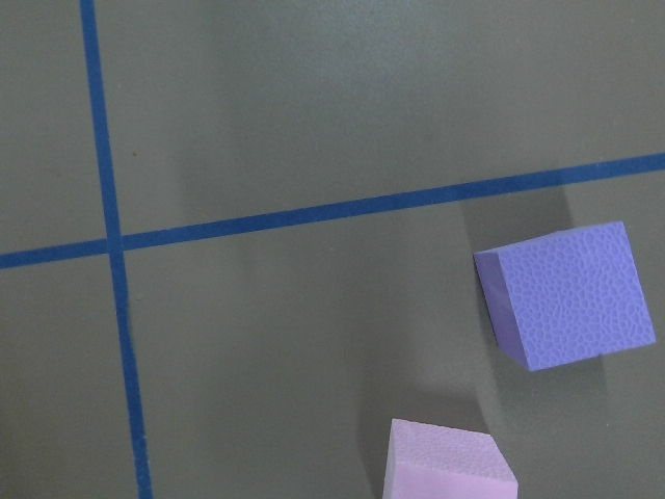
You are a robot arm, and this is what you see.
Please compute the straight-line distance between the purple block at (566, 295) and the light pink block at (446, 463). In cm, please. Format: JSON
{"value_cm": 10.3}
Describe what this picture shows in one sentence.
A purple block with a textured face and a light pink block sit on a grey surface marked with crossing blue lines.
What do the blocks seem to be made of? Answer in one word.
Foam
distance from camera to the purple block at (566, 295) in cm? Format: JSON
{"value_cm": 22.9}
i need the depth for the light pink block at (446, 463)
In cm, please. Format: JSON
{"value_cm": 24.2}
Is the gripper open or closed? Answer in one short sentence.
The gripper can't be seen in this photo, so there is no telling.
